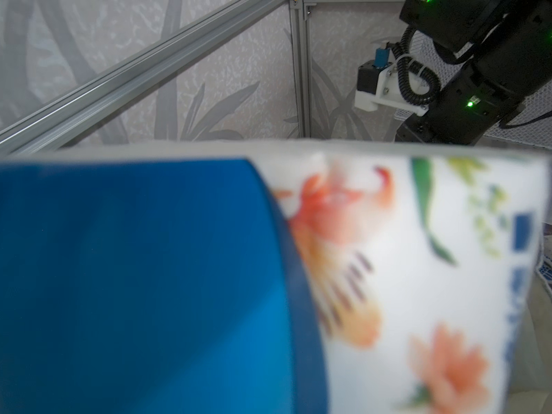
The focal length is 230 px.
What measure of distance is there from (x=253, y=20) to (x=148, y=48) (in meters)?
0.236

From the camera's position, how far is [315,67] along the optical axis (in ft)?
1.992

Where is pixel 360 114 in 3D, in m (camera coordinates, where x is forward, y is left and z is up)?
(0.629, -0.229, 0.235)

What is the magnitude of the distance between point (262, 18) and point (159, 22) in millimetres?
232

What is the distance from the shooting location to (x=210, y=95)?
431 millimetres

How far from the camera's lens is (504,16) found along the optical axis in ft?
0.573

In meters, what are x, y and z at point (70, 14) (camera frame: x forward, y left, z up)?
(0.249, 0.221, 0.193)

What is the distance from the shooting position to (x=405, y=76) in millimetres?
234

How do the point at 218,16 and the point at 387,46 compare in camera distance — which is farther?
the point at 218,16

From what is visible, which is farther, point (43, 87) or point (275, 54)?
point (275, 54)

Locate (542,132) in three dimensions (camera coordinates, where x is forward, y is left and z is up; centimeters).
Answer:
(36.8, -42.8, 11.2)

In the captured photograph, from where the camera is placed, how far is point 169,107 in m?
0.374

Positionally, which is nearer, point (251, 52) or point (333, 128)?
point (251, 52)

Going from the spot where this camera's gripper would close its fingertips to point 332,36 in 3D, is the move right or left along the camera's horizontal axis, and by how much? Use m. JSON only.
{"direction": "right", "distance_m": 0.130}

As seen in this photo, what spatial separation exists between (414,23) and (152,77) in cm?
29.9

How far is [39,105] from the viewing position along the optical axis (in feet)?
0.823

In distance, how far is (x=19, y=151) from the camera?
23.3cm

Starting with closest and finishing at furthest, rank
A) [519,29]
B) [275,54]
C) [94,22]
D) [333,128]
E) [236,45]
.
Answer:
[519,29] < [94,22] < [236,45] < [275,54] < [333,128]

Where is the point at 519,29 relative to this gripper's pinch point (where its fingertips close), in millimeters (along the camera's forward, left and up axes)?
(72, -177, 172)

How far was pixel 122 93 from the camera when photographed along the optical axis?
0.284 m

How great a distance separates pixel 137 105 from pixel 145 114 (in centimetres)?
1.6

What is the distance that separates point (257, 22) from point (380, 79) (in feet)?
1.086

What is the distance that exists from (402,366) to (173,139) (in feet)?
1.391

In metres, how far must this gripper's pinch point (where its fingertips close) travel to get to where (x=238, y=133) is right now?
0.486

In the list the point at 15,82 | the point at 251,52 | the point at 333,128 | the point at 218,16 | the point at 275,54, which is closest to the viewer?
the point at 15,82

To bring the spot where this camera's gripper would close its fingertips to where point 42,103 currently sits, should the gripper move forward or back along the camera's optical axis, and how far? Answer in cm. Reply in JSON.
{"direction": "forward", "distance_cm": 15.7}

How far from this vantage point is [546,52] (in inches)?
6.42
